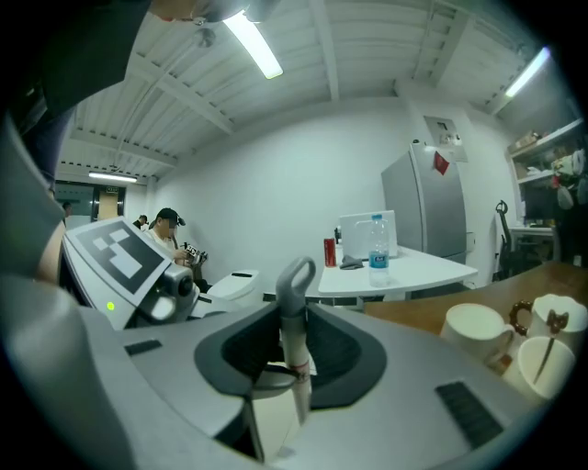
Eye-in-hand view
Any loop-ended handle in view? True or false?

True.

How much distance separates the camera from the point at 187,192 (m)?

2.38

